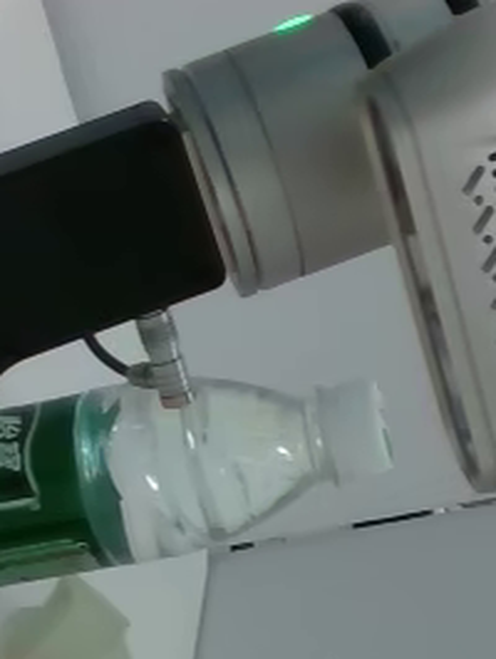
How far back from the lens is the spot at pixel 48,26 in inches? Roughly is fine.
approx. 36 inches
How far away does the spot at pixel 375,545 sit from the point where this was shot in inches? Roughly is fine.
approx. 40 inches
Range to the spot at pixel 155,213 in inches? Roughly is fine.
approx. 13 inches
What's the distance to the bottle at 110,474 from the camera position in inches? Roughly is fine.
approx. 19 inches
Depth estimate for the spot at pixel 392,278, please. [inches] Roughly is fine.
approx. 38 inches
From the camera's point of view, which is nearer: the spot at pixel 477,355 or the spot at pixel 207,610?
the spot at pixel 477,355
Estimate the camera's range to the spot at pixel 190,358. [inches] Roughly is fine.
approx. 40 inches
